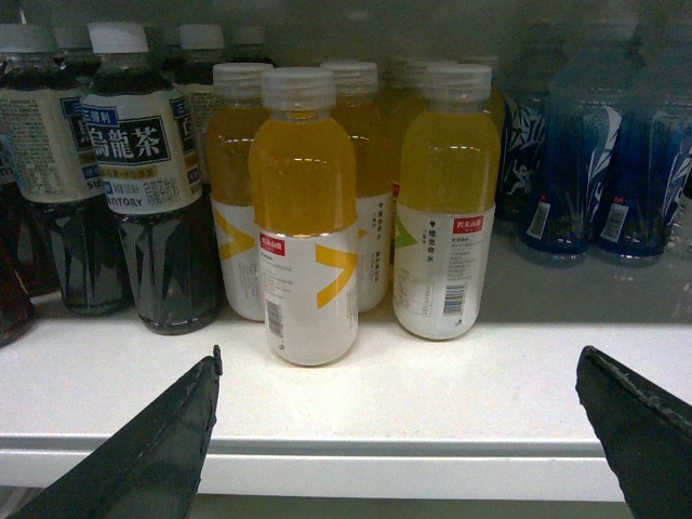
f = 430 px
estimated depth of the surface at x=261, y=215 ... 10 in
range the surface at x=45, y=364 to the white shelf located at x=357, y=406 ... 9 in
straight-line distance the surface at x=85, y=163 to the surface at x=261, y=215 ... 6 in
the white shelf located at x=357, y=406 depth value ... 11 in
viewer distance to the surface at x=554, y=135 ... 16 in
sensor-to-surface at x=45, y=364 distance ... 12 in
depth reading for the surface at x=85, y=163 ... 12 in
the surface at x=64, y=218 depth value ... 12 in
